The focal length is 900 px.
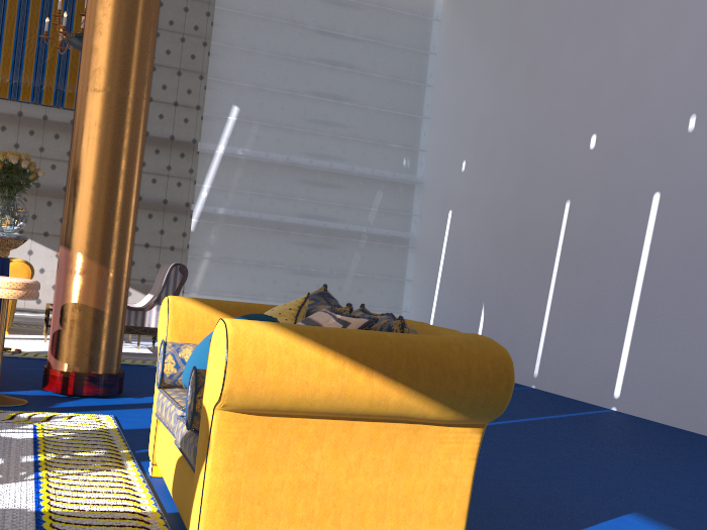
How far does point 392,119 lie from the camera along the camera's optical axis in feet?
44.5

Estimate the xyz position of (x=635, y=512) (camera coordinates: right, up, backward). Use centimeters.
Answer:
(140, -123, -438)

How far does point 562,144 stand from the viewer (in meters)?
10.2

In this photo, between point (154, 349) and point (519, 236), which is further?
point (519, 236)

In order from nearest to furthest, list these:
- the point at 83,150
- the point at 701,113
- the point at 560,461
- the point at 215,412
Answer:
the point at 215,412 → the point at 560,461 → the point at 83,150 → the point at 701,113

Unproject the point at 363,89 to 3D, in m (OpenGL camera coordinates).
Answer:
(0.15, 2.62, -13.41)

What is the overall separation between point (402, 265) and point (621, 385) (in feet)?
17.9

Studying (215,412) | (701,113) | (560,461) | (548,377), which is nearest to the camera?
(215,412)

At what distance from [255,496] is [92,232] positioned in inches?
149

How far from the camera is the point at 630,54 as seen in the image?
9.14m

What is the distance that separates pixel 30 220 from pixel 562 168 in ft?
22.8

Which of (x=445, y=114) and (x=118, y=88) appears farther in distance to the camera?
(x=445, y=114)

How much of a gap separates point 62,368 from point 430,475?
12.7 feet

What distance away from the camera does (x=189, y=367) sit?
356 cm

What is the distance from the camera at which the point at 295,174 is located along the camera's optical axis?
42.9ft

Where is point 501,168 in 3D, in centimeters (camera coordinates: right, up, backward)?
(190, 124, -1147)

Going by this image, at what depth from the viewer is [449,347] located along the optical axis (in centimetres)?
295

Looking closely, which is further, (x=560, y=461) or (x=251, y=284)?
(x=251, y=284)

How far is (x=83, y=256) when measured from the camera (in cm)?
620

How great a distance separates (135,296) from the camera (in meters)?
12.5

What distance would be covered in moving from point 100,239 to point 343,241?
24.0ft

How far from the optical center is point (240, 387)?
106 inches

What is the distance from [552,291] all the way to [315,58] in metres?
5.35
